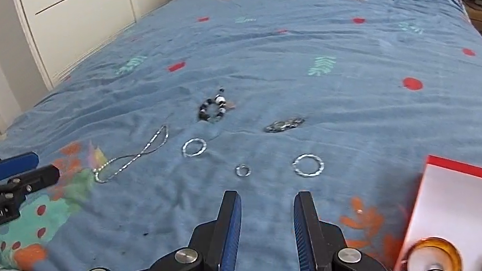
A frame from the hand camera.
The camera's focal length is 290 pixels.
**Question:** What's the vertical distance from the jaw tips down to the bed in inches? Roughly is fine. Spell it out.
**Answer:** Eight inches

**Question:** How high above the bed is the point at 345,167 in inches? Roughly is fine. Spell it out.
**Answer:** Zero inches

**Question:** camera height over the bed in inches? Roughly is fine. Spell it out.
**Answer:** Twelve inches

